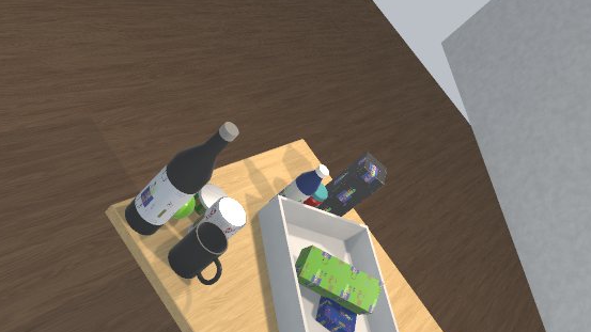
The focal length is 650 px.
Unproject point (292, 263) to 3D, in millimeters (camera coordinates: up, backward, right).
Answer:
(-206, -1384, -7)

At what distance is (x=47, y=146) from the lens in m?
2.449

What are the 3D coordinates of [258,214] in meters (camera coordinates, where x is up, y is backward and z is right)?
(-0.113, -1.526, -0.088)

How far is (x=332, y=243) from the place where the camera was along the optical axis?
5.424 ft

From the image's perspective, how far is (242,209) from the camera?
1318 mm

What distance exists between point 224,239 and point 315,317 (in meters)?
0.326

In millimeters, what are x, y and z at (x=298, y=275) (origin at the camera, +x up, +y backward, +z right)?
(-236, -1398, 6)

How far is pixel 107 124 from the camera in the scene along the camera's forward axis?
8.982ft

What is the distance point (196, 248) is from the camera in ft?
3.962

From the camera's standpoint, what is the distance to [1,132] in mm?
2342

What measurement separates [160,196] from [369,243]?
0.638 m

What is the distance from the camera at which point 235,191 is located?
151.9cm

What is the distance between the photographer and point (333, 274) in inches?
55.89

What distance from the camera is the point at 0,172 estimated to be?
2.241m
